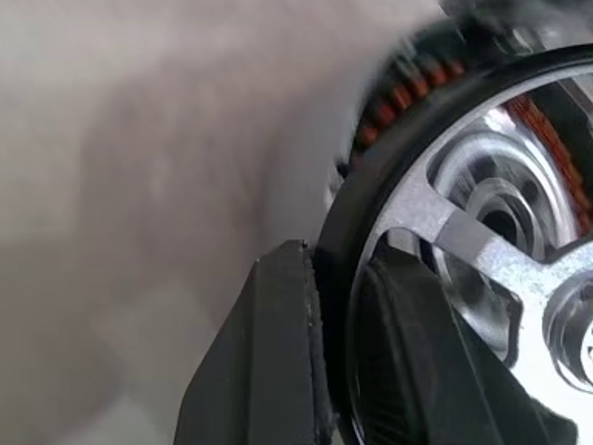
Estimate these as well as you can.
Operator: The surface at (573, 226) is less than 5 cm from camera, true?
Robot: No
